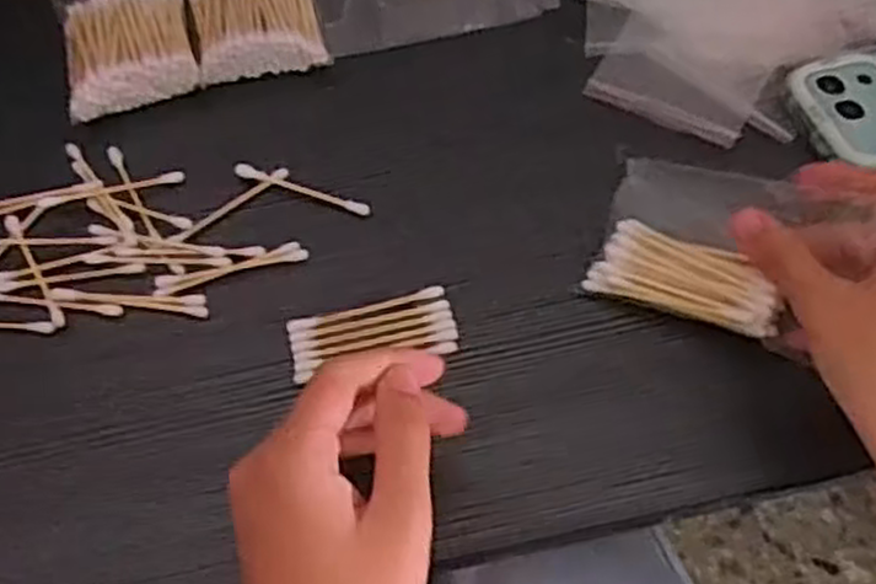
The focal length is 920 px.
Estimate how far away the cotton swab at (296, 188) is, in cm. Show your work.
Edge pixels: (235, 165), (371, 209)
Actual span ≈ 6.9 cm
Span in pixels = √((371 - 235)² + (209 - 165)²) = 143 px
Distance = focal length · actual span / span in pixels = 920 · 6.9 / 143 = 44.4 cm
